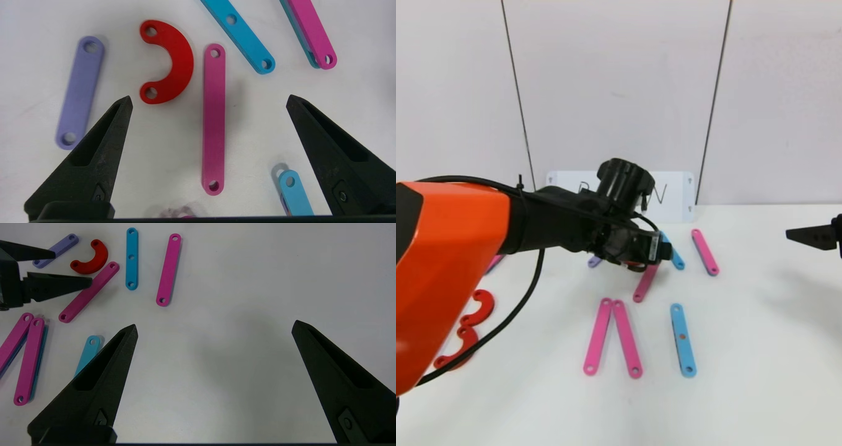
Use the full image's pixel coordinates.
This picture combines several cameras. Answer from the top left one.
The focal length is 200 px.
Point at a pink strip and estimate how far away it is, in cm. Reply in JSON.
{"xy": [213, 121], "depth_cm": 17.1}
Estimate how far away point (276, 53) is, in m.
0.192
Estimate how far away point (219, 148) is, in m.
0.171
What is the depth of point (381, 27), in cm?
21.7
